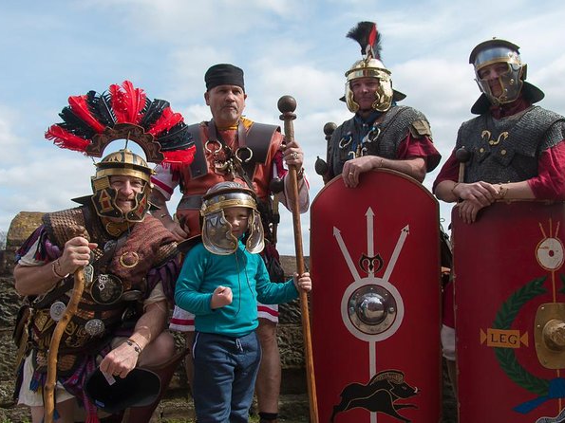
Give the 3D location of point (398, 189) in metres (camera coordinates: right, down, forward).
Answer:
(0.56, -0.11, 3.29)

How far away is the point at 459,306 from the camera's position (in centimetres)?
310

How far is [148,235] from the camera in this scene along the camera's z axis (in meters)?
3.08

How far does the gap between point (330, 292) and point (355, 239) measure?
0.29 meters

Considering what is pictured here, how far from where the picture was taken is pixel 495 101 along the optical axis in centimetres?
329

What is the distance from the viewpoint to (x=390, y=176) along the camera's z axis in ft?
10.8

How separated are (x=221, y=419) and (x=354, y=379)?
70 centimetres

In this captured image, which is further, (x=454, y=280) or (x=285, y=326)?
(x=285, y=326)

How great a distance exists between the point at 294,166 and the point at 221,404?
1.20 meters

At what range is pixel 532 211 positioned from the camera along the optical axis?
2966 millimetres

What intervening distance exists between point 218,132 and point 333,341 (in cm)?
128

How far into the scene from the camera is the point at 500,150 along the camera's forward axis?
320 cm

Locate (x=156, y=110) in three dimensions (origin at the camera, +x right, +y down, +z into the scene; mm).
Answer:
(-606, -486, 3262)

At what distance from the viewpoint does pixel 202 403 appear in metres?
2.91

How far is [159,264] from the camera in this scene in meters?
3.08

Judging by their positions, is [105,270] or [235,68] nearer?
[105,270]

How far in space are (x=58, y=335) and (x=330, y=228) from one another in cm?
138

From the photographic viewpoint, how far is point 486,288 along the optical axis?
299cm

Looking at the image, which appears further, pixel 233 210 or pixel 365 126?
pixel 365 126

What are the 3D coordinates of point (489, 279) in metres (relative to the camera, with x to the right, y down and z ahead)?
(0.92, 0.30, 2.99)

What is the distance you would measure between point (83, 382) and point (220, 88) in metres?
1.65
